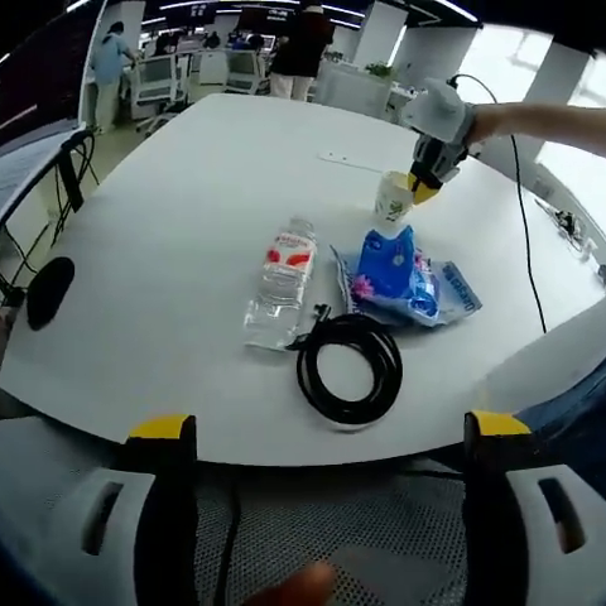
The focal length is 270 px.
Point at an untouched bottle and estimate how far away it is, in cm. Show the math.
Location: (275, 308)
Endpoints: (260, 277), (304, 288)
Span in pixels = √((304 - 260)² + (288 - 277)²) = 45 px
Real span ≈ 4.5 cm
Depth = focal length · real span / span in pixels = 270 · 4.5 / 45 = 27.0 cm
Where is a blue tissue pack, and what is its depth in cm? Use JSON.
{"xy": [390, 283], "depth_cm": 31.5}
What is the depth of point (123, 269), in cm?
25.7
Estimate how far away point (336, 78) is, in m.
1.241
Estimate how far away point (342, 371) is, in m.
0.263
